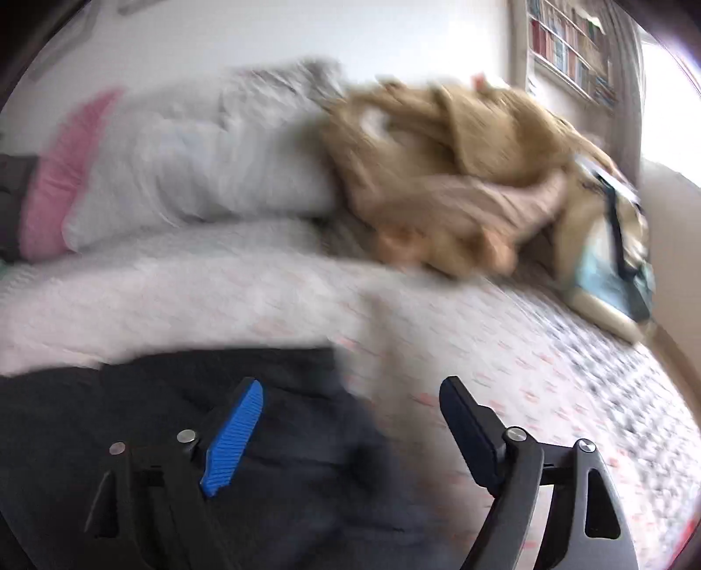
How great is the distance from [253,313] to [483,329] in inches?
11.75

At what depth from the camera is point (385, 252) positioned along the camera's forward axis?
0.429 m

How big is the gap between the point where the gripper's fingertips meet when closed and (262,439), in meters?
0.104

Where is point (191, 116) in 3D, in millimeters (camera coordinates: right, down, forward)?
(-410, -477, 478)

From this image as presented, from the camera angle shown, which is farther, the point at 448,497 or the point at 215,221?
the point at 215,221

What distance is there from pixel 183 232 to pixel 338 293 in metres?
0.464

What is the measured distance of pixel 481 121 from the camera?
17.95 inches

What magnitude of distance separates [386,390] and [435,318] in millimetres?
112

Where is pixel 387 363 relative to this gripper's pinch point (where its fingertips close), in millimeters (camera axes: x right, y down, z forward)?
(37, 28, 155)

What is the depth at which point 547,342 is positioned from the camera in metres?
0.295

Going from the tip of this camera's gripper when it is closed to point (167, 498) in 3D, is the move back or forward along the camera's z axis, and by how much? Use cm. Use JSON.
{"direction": "back", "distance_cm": 8.8}

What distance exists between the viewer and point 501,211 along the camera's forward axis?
1.241ft

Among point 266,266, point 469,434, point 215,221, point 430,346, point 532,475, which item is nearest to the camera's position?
point 532,475

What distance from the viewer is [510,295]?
0.385 m

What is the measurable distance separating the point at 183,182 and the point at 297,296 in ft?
1.498

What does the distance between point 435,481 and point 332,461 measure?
3.33 inches

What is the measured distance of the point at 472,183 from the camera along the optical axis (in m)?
0.364

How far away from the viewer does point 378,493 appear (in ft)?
0.498

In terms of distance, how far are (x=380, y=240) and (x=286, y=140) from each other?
39.4 centimetres

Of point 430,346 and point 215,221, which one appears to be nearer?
point 430,346

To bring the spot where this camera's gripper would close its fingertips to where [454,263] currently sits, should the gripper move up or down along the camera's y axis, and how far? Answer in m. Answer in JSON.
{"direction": "up", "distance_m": 0.100}

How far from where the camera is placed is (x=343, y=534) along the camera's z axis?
121 millimetres

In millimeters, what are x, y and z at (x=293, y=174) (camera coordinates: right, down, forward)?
(-147, -321, 614)

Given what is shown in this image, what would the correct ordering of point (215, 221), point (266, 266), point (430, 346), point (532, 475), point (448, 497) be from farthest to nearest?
point (215, 221) → point (266, 266) → point (430, 346) → point (448, 497) → point (532, 475)

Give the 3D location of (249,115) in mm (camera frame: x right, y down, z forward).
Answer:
(-258, -469, 525)

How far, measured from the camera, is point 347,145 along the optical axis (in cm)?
52.4

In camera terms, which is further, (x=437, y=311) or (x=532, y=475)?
(x=437, y=311)
